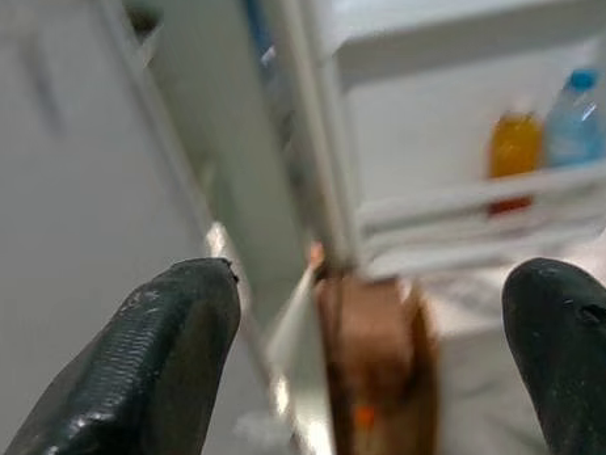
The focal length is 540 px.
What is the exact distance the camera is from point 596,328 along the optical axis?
6.9cm

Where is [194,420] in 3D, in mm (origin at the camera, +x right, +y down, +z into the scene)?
(-16, 29, 81)

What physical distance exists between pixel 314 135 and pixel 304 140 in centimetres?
1.9

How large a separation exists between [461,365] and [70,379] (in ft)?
3.10

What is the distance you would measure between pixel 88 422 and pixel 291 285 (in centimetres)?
72.4

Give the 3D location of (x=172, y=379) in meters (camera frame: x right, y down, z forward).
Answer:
(-0.017, 0.020, 0.069)

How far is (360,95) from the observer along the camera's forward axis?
601mm

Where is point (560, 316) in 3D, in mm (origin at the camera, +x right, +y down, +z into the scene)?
(39, 13, 78)

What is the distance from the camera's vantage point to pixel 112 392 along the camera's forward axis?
2.43 inches

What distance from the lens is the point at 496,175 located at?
64.3 cm

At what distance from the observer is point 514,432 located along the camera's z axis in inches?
32.72

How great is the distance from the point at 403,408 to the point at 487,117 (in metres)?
0.49

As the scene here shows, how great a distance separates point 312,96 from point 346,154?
0.08 meters

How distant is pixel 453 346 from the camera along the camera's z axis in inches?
37.65

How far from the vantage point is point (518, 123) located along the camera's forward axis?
0.60 m

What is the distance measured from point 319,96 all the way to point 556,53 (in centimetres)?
25.8

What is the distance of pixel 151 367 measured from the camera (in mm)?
66

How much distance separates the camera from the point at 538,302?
0.285ft
